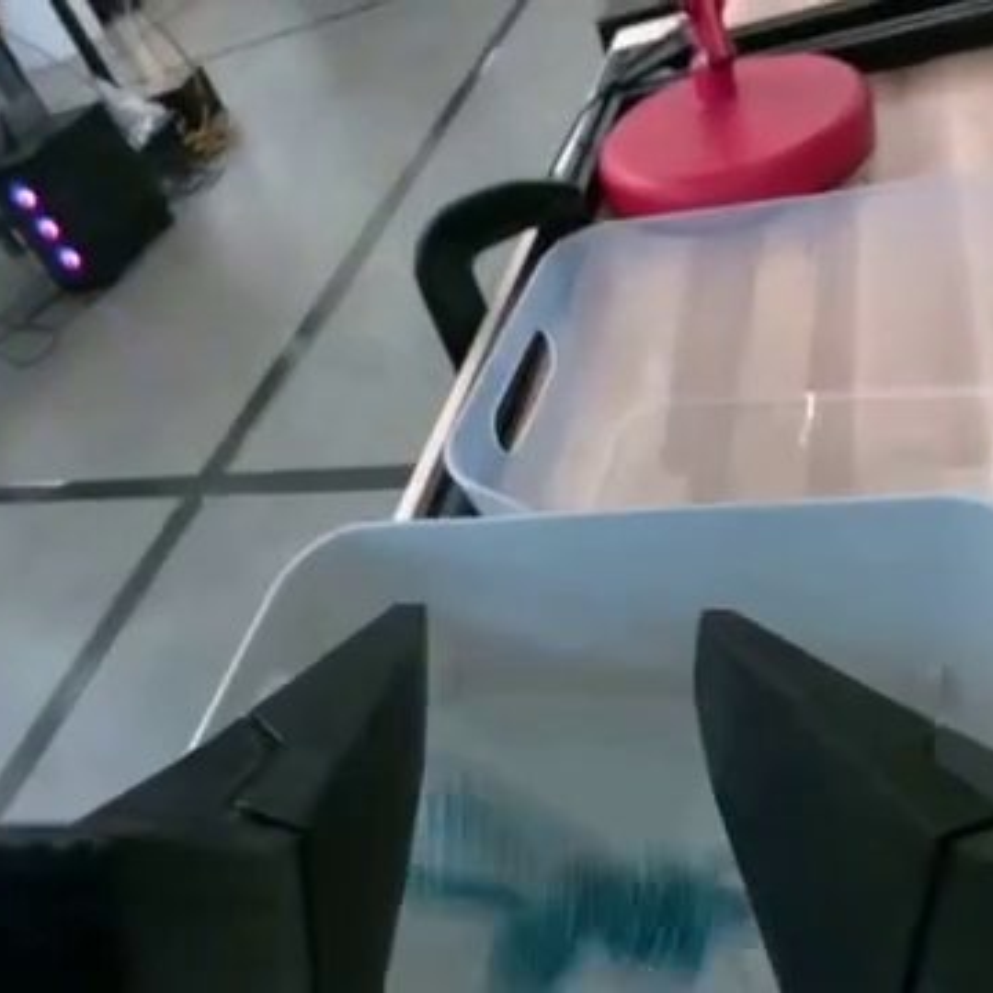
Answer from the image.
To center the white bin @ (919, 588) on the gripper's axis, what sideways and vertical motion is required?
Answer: 3.5 inches right and 1.4 inches down
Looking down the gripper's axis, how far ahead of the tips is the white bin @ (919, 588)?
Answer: 3.7 inches
